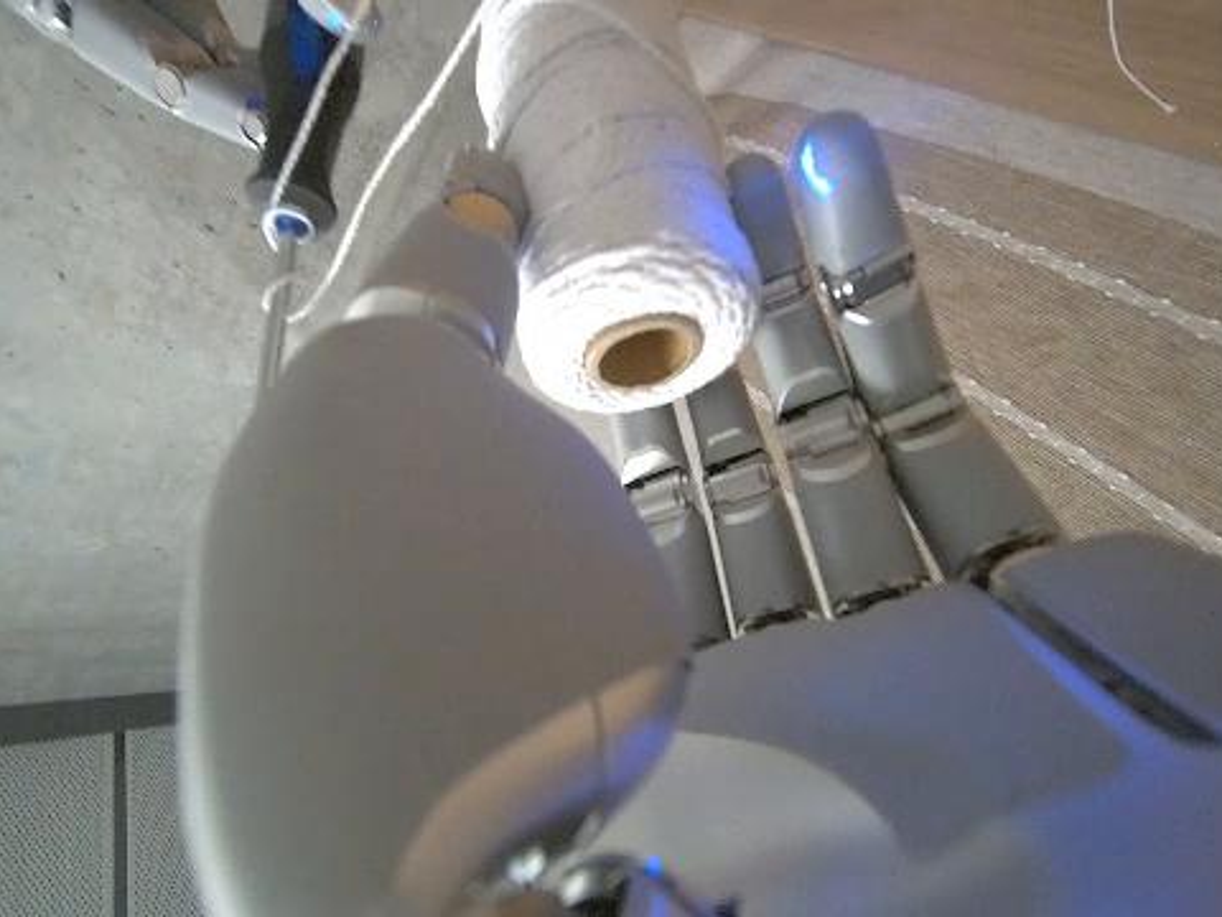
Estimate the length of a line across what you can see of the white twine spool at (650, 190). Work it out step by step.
Physical span ≈ 4.1 cm
Edge pixels: (529, 211), (725, 178)
Span in the image = √((725 − 529)² + (211 − 178)²) = 199 px
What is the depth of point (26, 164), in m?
0.676
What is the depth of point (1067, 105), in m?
0.440
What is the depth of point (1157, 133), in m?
0.405
